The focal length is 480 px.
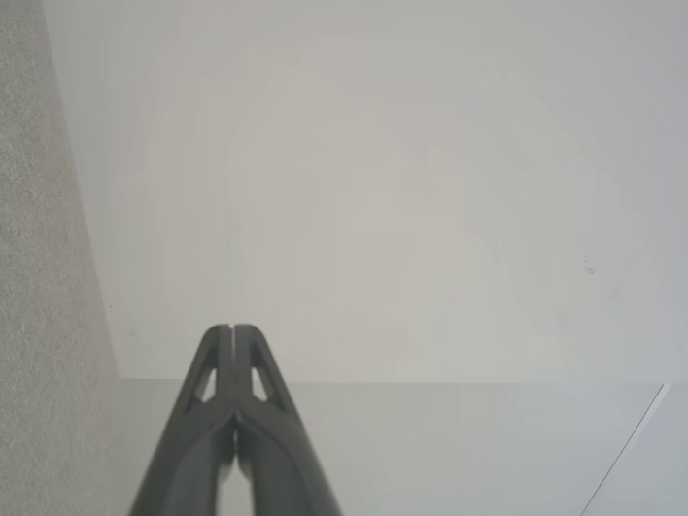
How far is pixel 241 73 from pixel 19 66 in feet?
0.66

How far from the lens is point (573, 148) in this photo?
0.48 m

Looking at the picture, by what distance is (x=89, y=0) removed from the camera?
35.1 cm

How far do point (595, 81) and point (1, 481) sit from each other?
513 millimetres

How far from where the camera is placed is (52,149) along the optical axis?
0.974ft

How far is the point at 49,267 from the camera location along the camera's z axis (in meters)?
0.28

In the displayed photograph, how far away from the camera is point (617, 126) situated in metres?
0.47

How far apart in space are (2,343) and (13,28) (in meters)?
0.18

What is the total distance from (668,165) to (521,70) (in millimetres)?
175

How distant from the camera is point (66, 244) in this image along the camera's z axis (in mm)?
315

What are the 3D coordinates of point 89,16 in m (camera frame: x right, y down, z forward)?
(-0.203, -0.199, 0.357)

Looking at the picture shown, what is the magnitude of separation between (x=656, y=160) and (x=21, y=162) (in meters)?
0.52

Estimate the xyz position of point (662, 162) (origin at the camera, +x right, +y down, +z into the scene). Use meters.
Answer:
(0.283, -0.087, 0.497)

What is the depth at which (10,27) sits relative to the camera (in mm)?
236

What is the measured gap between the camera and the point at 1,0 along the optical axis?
226 millimetres

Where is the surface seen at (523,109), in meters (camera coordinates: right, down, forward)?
(0.153, -0.130, 0.459)

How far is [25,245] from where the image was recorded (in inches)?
9.47
